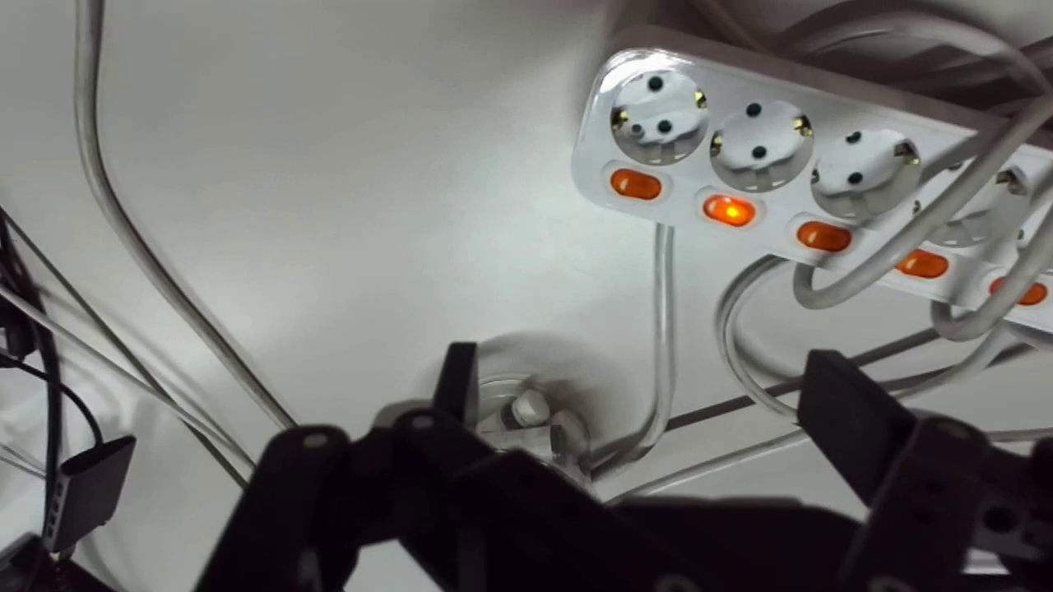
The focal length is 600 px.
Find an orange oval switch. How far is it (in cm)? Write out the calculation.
Location: (637, 186)
Opposite edges: (610, 178), (661, 191)
Size in pixels = sqrt((661 - 610)^2 + (191 - 178)^2) = 53 px
True size: about 2.2 cm
Distance = focal length * true size / size in pixels = 600 * 2.2 / 53 = 24.9 cm
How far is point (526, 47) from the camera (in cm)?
28.7
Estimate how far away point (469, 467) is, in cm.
9.5
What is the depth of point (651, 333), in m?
0.35
